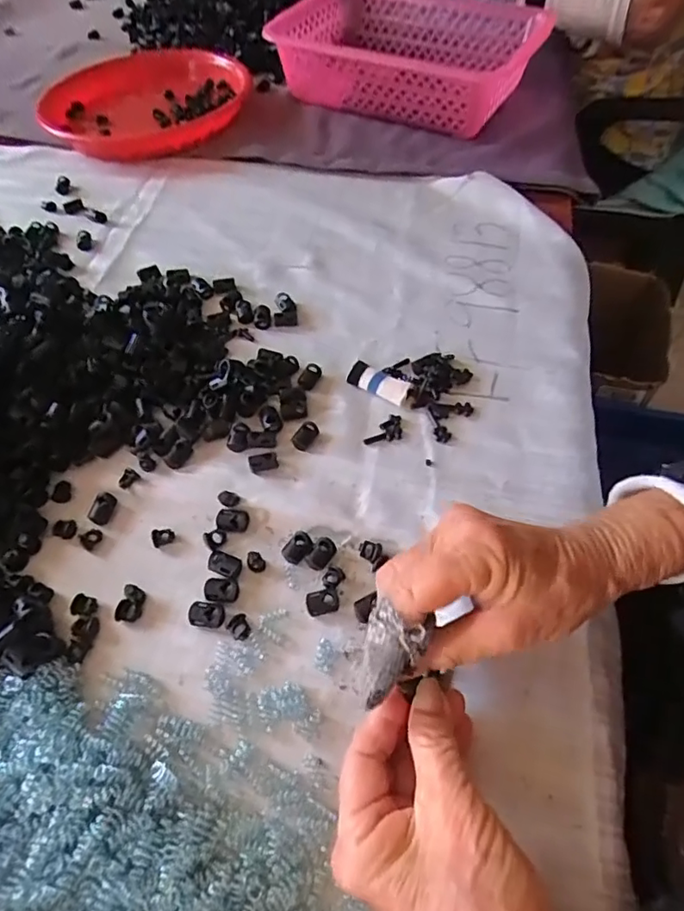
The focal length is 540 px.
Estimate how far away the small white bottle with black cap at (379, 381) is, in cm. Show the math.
Edges: (349, 371), (408, 396)
True size ≈ 4.8 cm
Apparent size = √((408 − 349)² + (396 − 371)²) = 64 px
Depth = focal length × true size ÷ apparent size = 540 × 4.8 ÷ 64 = 40.5 cm
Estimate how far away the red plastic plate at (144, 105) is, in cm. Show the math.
Edges: (43, 129), (249, 73)
True size ≈ 25.8 cm
Apparent size = √((249 − 43)² + (129 − 73)²) = 213 px
Depth = focal length × true size ÷ apparent size = 540 × 25.8 ÷ 213 = 65.4 cm
